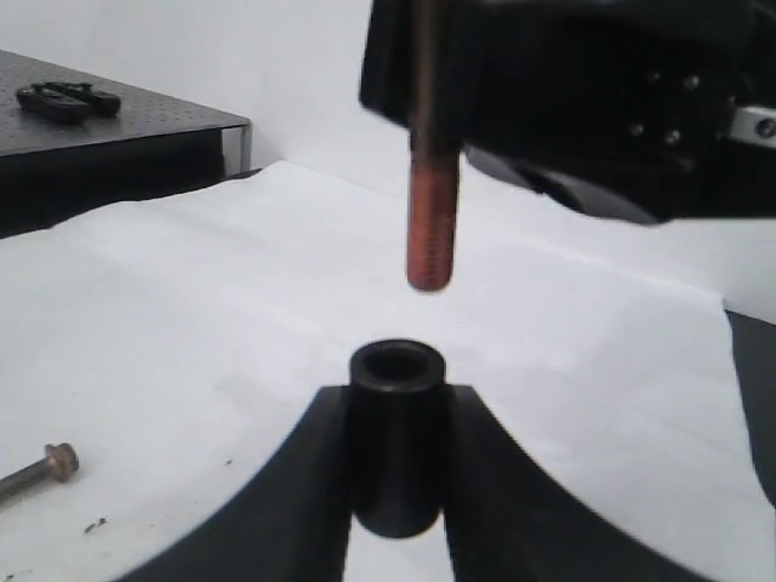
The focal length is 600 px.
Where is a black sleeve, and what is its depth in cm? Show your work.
Pixel: (397, 455)
Opposite edges: (398, 340), (398, 537)
Size in pixels = 537 − 340 = 197 px
Physical size ≈ 3.6 cm
Depth = focal length × physical size ÷ size in pixels = 600 × 3.6 ÷ 197 = 11.0 cm
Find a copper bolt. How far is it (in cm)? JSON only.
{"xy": [431, 232], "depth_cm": 11.1}
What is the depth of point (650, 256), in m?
0.699
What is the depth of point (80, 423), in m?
0.333
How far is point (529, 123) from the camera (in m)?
0.108
